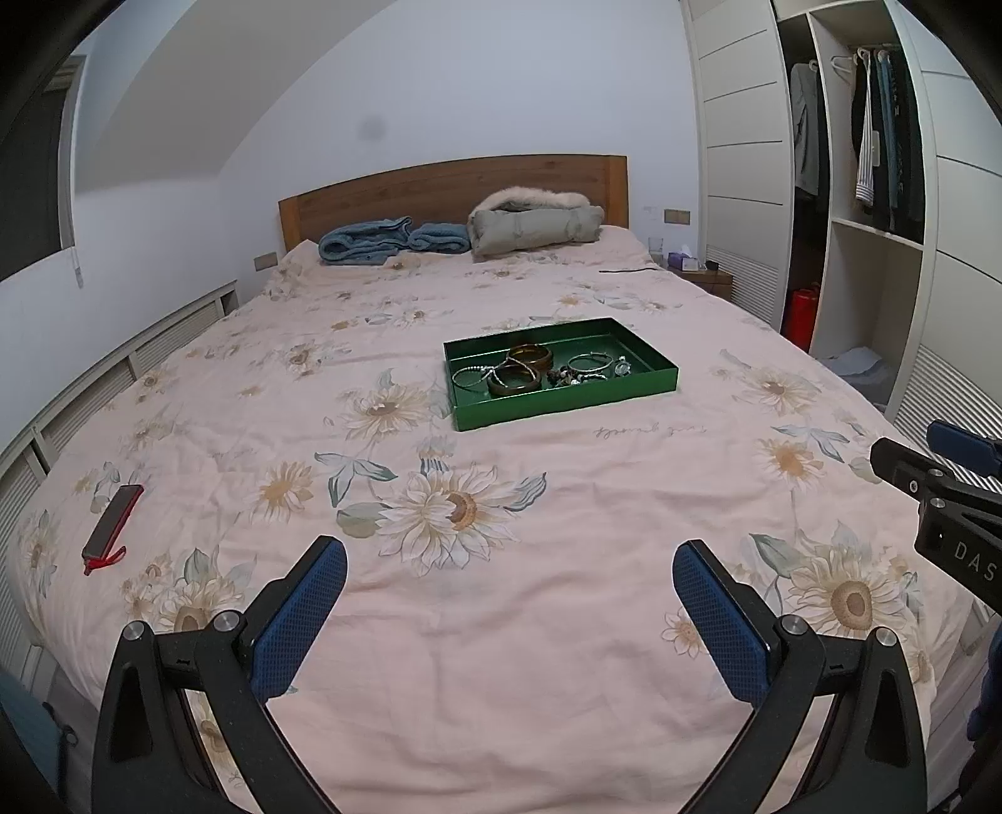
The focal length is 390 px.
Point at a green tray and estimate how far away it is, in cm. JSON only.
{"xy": [655, 374], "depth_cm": 47.2}
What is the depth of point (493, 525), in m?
0.321
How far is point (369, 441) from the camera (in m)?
0.438
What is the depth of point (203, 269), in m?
1.495
